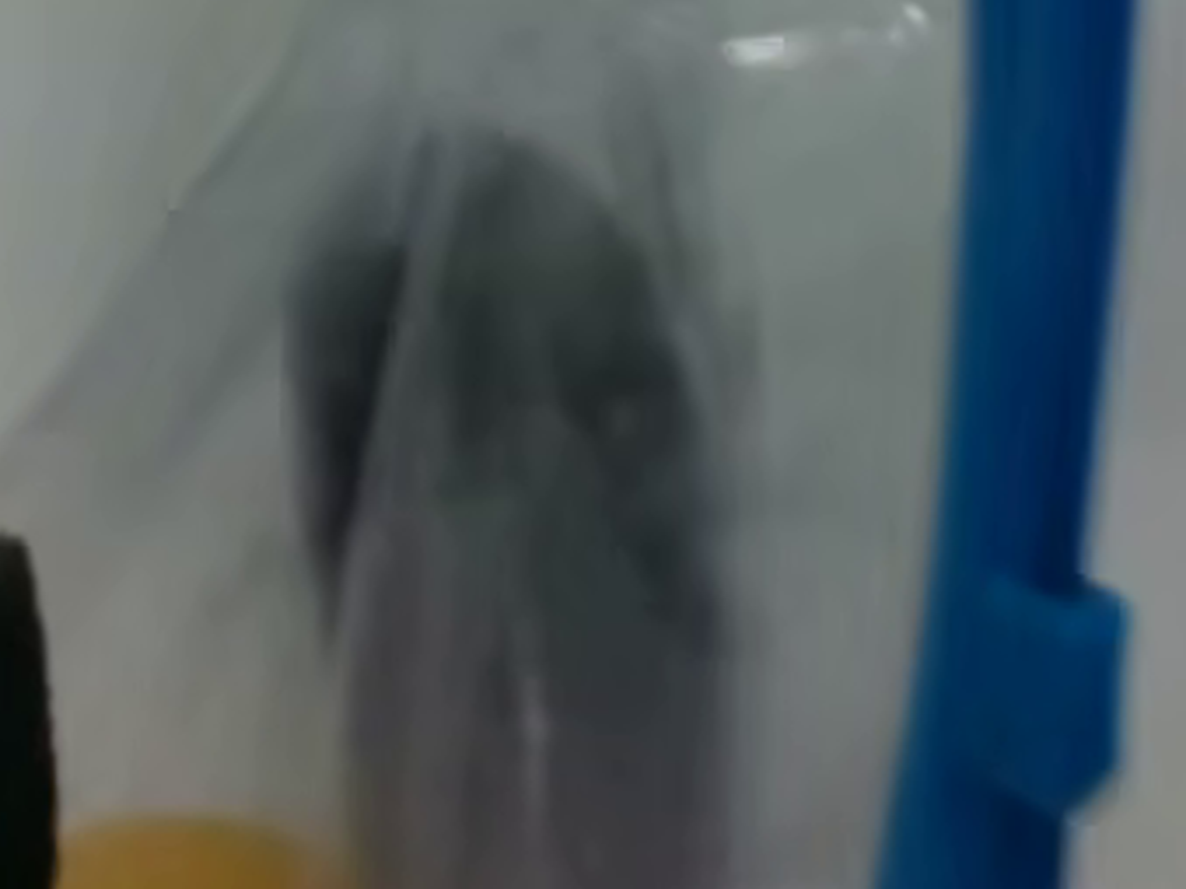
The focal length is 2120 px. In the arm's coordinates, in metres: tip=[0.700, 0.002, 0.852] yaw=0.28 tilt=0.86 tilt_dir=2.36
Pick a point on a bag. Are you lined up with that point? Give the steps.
Bag: at (512, 327)
Going straight down, the gripper lands at: (1137, 751)
Offset right in the image ≈ -0.069 m
Offset up in the image ≈ 0.049 m
Image right, in the arm's axes = (cos(yaw), sin(yaw)) = (cos(0.28), sin(0.28)) = (0.961, 0.276)
Image up, in the arm's axes = (-sin(yaw), cos(yaw)) = (-0.276, 0.961)
Move = offset right · image right + offset up · image up = -0.069 · (0.961, 0.276) + 0.049 · (-0.276, 0.961) = (-0.080, 0.028) m
New position = tip + move = (0.700, 0.002) + (-0.080, 0.028) = (0.620, 0.030) m
Length of the move = √((-0.080)² + 0.028²) = 0.085 m
Lined up (within 0.02 m)? 0.085 ≥ 0.02, so no
